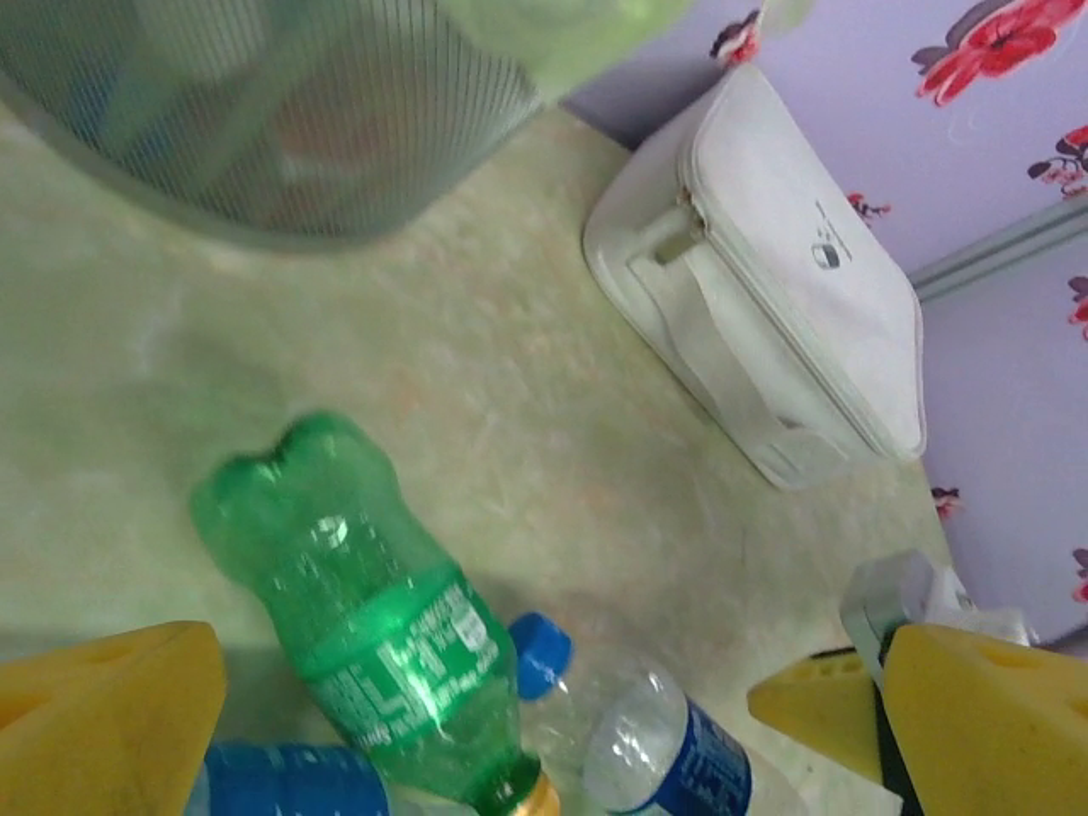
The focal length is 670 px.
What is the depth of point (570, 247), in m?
0.419
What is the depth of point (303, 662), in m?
0.196
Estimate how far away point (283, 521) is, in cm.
19.1
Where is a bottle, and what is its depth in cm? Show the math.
Location: (402, 655)
Edge pixels: (311, 691), (469, 584)
Span in the image = sqrt((469 - 311)**2 + (691 - 584)**2) = 191 px
Actual span ~ 5.6 cm
Depth = focal length * actual span / span in the image = 670 * 5.6 / 191 = 19.6 cm
